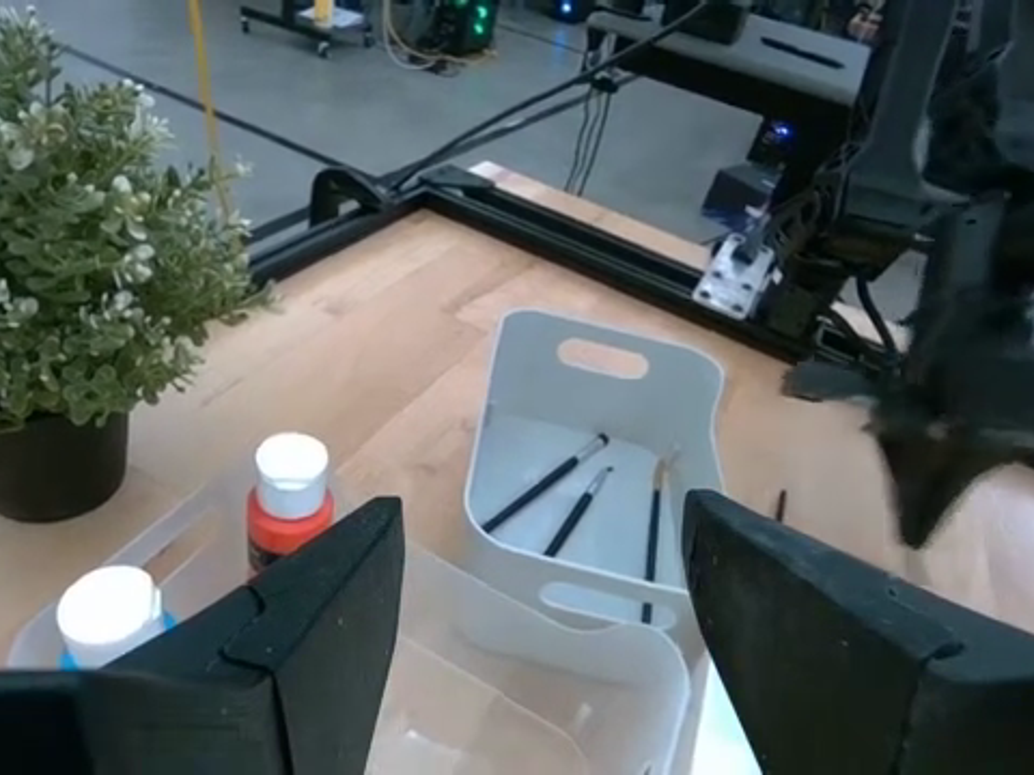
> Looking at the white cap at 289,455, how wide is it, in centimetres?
approximately 2.4 cm
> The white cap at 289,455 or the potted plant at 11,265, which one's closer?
the potted plant
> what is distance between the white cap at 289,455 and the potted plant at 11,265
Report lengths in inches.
approximately 4.3 in
